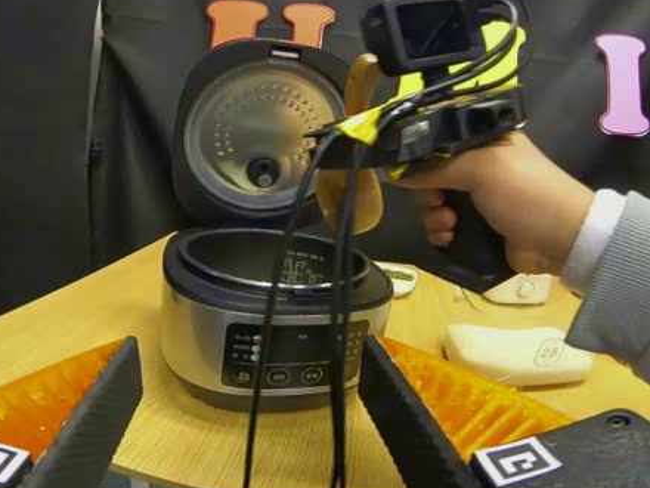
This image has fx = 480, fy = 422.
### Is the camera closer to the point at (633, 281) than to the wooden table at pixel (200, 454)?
Yes

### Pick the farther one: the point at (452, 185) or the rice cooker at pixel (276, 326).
The rice cooker at pixel (276, 326)

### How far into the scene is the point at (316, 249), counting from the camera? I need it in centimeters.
Around 55.8 centimeters

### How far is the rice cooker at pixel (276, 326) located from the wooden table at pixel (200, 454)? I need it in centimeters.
Around 14.1 centimeters

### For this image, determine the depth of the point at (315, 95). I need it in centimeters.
Around 53.2 centimeters

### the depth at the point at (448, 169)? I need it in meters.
Around 0.265 meters

